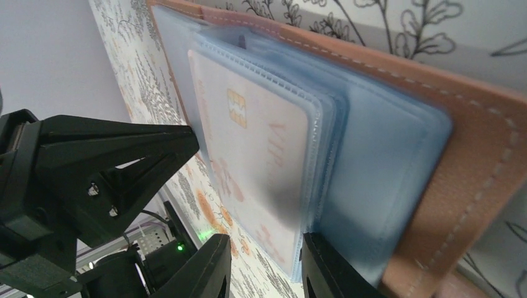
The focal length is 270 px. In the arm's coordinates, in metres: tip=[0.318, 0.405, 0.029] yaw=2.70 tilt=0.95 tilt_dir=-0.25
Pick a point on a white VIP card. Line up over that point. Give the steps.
White VIP card: pixel (255, 124)
Spot straight below the gripper: (289, 234)
Offset right in the picture ≈ -0.019 m
Offset up in the picture ≈ 0.038 m
Picture right, in the arm's axes = (cos(yaw), sin(yaw)) = (cos(2.70), sin(2.70)) = (-0.904, 0.427)
Picture up, in the arm's axes = (-sin(yaw), cos(yaw)) = (-0.427, -0.904)
Move = offset right × picture right + offset up × picture up = -0.019 × (-0.904, 0.427) + 0.038 × (-0.427, -0.904) = (0.001, -0.042) m
Goal = tip + move = (0.318, 0.405) + (0.001, -0.042) = (0.319, 0.363) m
Length of the move = √(0.001² + (-0.042)²) = 0.042 m
Already lined up (within 0.02 m)? 0.042 ≥ 0.02, so no
